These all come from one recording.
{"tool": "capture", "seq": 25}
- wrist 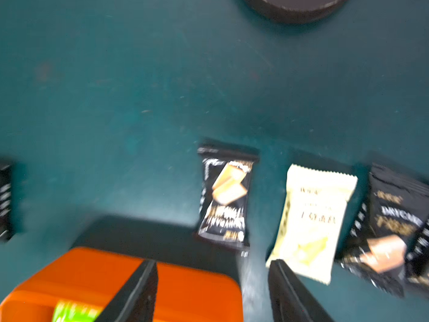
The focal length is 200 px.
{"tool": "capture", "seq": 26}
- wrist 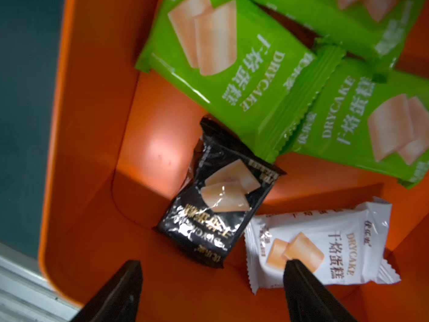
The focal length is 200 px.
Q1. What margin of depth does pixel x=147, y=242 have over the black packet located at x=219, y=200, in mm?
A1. 22 millimeters

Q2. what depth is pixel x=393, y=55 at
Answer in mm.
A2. 83 millimeters

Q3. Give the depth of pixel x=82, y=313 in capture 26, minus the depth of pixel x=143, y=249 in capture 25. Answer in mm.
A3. -134 millimeters

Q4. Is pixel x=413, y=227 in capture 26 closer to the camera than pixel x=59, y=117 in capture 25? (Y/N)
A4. Y

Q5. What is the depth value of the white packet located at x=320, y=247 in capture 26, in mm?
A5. 123 millimeters

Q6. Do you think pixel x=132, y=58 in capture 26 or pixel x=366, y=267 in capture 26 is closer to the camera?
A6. pixel x=132, y=58 in capture 26

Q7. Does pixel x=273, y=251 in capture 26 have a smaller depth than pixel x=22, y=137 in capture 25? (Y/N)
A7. Y

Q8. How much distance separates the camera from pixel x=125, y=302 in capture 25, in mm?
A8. 74 millimeters

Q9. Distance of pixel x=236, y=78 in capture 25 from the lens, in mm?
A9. 192 millimeters

